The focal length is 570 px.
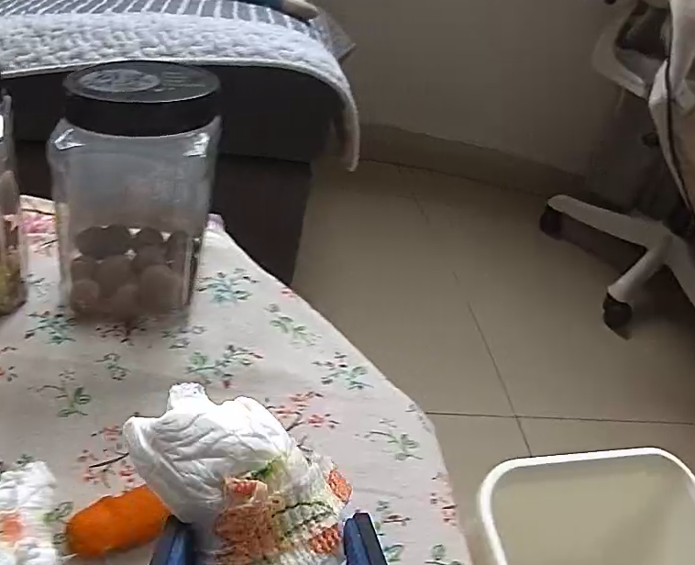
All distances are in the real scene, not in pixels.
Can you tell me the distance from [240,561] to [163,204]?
0.833ft

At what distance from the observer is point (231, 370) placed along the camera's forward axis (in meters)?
0.344

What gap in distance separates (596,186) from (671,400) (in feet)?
2.203

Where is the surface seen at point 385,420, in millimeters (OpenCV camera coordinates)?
(25, 85, 347)

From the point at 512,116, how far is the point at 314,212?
0.611 metres

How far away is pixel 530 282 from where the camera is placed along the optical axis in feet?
3.499

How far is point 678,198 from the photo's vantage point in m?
1.180

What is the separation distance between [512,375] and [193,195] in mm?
641

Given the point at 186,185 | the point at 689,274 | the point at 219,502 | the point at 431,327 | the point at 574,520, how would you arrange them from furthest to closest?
1. the point at 689,274
2. the point at 431,327
3. the point at 574,520
4. the point at 186,185
5. the point at 219,502

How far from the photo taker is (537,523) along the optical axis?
0.379m

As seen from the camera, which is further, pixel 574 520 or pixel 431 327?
pixel 431 327

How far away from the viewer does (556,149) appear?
139.1 centimetres

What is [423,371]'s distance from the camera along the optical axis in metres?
0.788

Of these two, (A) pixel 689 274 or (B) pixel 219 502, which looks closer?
(B) pixel 219 502

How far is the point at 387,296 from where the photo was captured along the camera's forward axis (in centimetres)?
90.5

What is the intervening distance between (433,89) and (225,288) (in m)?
1.001

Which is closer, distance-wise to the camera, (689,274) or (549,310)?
(549,310)

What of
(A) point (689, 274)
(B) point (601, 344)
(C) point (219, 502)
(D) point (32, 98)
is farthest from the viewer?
(A) point (689, 274)

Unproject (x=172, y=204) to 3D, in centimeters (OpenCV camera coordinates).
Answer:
(-9.9, -4.7, 31.7)

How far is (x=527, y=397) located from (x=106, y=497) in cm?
68.9

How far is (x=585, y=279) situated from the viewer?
3.776ft

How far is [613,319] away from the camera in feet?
3.353

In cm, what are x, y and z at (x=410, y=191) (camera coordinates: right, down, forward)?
(14.0, -20.3, 123.5)
